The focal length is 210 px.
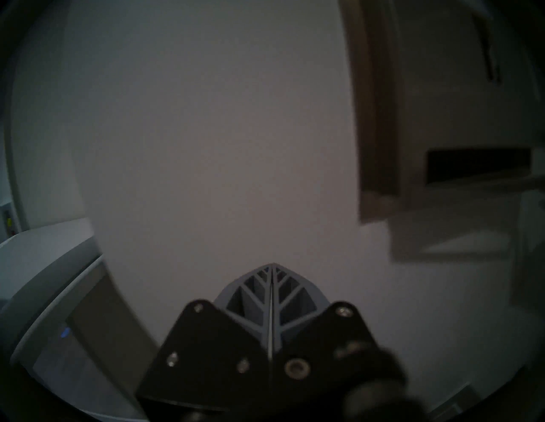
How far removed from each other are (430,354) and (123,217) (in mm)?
591

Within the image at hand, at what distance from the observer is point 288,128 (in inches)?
7.65

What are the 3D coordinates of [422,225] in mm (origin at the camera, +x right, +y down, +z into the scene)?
(200, 18, 256)

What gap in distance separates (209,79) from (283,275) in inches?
6.88

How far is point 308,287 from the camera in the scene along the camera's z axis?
97mm

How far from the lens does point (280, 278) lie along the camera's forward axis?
0.377ft

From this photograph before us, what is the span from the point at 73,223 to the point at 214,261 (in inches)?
16.77

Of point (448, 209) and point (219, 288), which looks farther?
point (448, 209)

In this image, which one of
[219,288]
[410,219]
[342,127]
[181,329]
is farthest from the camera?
[410,219]

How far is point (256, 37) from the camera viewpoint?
167 millimetres

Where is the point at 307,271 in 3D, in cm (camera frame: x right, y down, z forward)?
(4.2, 7.1, 24.1)

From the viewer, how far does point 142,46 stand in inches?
5.93

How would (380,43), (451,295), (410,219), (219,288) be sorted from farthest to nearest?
(451,295), (410,219), (219,288), (380,43)

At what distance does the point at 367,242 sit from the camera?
9.67 inches

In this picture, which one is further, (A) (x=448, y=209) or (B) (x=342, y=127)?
(A) (x=448, y=209)

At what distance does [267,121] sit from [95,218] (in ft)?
0.638

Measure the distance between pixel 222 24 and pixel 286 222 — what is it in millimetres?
199

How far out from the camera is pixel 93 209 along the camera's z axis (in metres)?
0.180

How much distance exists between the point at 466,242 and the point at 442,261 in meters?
0.060

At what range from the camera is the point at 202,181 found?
0.193 m

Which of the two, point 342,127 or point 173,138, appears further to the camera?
point 342,127

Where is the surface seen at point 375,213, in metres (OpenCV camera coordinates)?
(0.121, 0.002, 0.234)

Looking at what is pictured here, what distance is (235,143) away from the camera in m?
0.189
